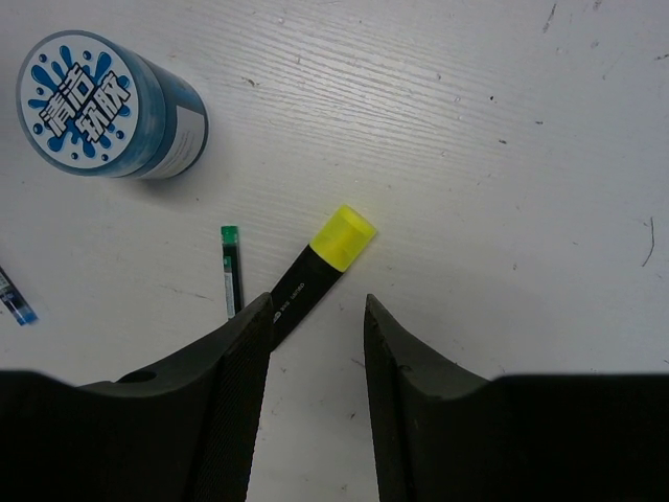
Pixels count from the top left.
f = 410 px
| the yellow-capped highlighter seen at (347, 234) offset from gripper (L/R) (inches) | right 0.5 |
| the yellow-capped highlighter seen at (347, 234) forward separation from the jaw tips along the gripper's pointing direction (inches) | 3.1 |
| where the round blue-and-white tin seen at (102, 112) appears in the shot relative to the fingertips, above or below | above |
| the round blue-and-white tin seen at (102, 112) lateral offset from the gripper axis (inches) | left 3.9 |
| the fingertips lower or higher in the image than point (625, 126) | lower |
